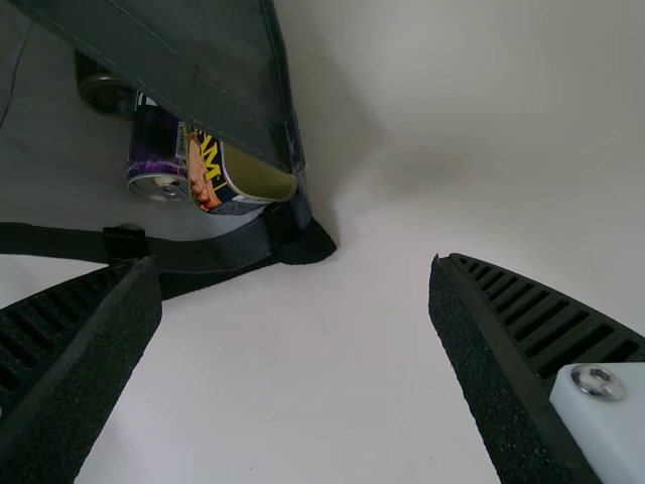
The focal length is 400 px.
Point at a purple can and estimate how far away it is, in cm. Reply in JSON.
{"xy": [157, 175], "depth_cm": 25.7}
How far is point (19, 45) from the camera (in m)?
0.348
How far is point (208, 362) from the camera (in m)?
0.278
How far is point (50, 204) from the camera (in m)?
0.242
